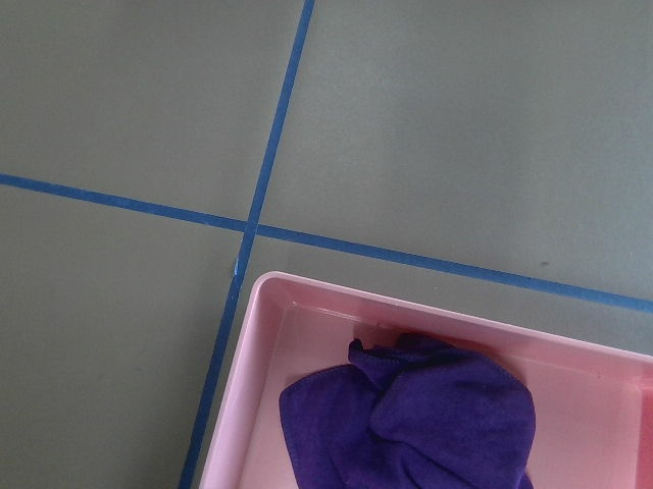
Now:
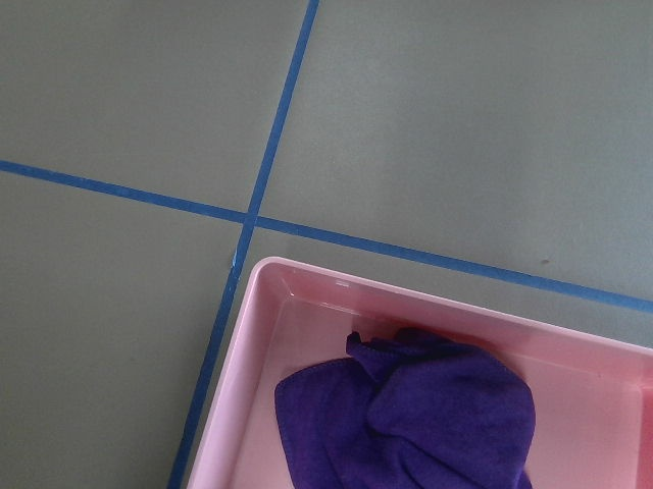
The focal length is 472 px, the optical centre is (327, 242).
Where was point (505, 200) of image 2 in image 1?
[504, 202]
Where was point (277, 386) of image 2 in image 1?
[281, 394]
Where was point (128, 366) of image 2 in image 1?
[134, 376]
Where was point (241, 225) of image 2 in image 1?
[242, 234]
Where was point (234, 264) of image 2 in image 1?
[236, 273]
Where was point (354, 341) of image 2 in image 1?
[356, 349]
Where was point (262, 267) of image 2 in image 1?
[263, 282]
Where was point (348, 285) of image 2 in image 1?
[349, 297]
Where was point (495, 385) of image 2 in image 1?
[495, 390]
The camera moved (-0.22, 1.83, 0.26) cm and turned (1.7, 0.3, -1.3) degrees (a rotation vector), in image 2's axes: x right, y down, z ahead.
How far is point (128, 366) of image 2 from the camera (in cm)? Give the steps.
In image 1: (134, 376)
Lens distortion: small
With the camera's turn undone = (134, 376) rotated by (-1.7, -0.3, 1.3) degrees = (126, 387)
Shift in y = 387 - 366 = 21 px
Pixels from centre = 387 - 242 = 145 px
Depth = (focal length × move down - pixels from centre × move ahead) / shift = (472 × 1.83 - 145 × 0.26) / 21 = (863.76 - 37.7) / 21 = 826.06 / 21 = 39.3 cm
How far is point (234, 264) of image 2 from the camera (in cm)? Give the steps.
In image 1: (236, 273)
Lens distortion: small
With the camera's turn undone = (236, 273) rotated by (-1.7, -0.3, 1.3) degrees = (232, 285)
Shift in y = 285 - 264 = 21 px
Pixels from centre = 285 - 242 = 43 px
Depth = (focal length × move down - pixels from centre × move ahead) / shift = (472 × 1.83 - 43 × 0.26) / 21 = (863.76 - 11.18) / 21 = 852.58 / 21 = 40.6 cm
